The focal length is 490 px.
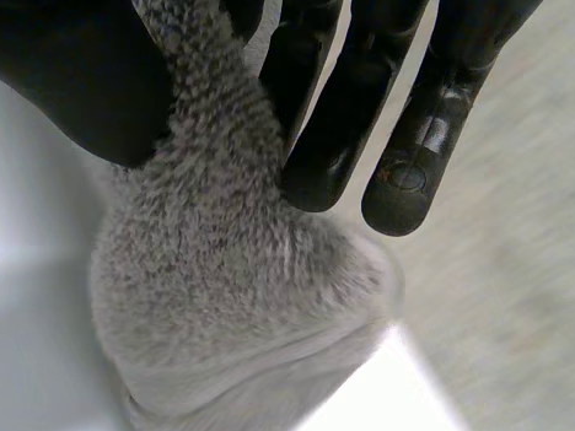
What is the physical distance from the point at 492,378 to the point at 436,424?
0.316 feet

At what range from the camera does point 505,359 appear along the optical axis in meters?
0.595

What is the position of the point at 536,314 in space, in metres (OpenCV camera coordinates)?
(0.284, 0.114, 0.578)

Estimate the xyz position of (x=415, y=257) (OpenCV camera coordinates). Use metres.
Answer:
(0.160, 0.053, 0.626)

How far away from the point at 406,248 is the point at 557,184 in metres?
0.180

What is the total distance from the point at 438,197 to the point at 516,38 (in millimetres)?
194

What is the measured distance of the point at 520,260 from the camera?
0.579m

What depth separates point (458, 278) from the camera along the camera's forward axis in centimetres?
60.8

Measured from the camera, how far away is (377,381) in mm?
495

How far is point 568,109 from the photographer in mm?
547

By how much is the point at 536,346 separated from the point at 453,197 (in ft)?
0.642

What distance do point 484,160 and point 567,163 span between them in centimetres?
8.2

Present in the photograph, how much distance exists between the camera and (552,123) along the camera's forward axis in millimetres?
554

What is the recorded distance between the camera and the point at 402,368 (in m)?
0.569

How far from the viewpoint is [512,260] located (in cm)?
58.2

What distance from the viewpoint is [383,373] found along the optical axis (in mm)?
519

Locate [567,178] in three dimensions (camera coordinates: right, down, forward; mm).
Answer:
(303, -40, 554)

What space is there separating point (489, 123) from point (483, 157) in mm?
40
